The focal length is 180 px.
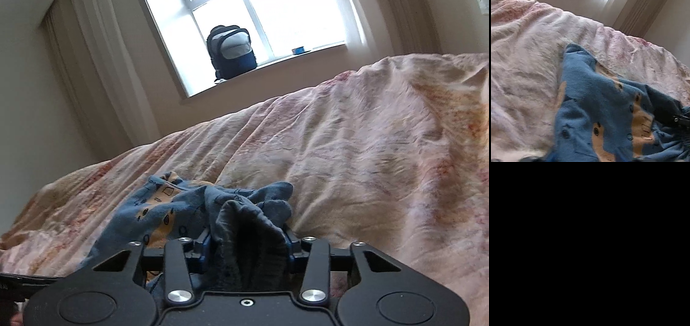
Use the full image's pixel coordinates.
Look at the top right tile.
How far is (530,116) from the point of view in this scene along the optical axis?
162mm

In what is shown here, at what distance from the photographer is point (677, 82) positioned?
1.409 ft

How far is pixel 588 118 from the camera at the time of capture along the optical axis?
16.3 centimetres

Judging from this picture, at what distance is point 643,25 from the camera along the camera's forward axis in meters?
1.612

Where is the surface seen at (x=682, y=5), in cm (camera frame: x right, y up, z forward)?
(80.2, 69.2, 131.8)

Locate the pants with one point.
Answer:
(598,118)

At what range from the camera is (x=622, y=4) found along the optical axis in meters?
1.465

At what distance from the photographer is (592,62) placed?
23.5 cm

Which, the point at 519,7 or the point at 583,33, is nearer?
the point at 519,7

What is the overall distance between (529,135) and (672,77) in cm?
41.5

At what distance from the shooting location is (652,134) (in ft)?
0.676

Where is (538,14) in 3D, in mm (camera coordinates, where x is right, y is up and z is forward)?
(-103, 136, 330)

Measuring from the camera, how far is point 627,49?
1.383 feet

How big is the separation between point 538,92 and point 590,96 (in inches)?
2.34

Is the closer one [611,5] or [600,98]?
[600,98]

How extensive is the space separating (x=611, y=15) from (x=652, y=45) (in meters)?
1.103
